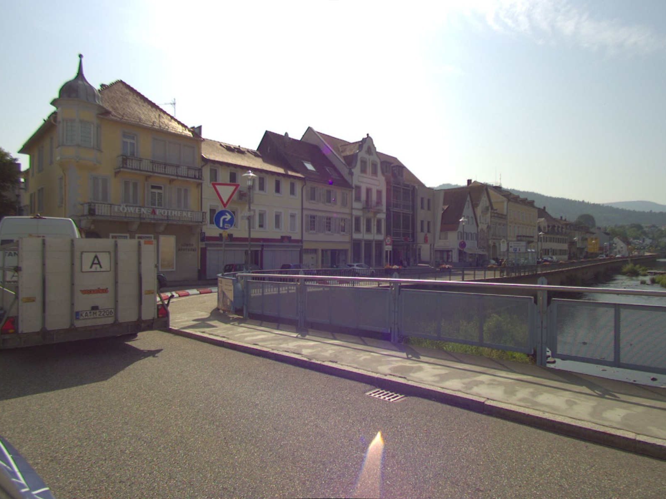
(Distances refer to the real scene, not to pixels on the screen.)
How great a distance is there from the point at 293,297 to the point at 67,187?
23.7m

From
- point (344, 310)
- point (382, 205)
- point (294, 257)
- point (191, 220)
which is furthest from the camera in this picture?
point (382, 205)

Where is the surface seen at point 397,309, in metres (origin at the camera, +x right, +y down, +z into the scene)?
(1.05, 0.95, 6.74)

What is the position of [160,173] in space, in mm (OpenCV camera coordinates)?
(-11911, -5102, 28730)

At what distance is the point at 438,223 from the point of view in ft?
201

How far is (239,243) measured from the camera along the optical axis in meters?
34.6

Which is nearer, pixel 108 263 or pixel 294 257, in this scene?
pixel 108 263

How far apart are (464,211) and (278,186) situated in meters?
41.9

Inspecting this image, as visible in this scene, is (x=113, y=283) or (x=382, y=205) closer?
(x=113, y=283)

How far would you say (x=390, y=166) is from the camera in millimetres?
54906

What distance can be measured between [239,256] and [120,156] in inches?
451

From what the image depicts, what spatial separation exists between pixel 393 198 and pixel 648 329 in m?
51.6

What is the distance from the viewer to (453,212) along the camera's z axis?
70018 mm

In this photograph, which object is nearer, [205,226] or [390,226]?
[205,226]

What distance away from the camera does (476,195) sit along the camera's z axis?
7636 centimetres

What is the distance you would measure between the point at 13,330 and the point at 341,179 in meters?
42.2

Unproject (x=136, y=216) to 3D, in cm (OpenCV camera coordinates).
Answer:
(-1323, -216, 2810)

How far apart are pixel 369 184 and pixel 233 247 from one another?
68.6ft

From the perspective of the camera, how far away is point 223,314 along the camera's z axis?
10.2 meters

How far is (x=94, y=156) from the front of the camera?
25.8 meters

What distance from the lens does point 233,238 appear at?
112 feet

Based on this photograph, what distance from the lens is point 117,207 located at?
25856 millimetres

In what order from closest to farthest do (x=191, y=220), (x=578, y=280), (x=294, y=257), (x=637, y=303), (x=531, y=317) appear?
(x=637, y=303)
(x=531, y=317)
(x=191, y=220)
(x=294, y=257)
(x=578, y=280)
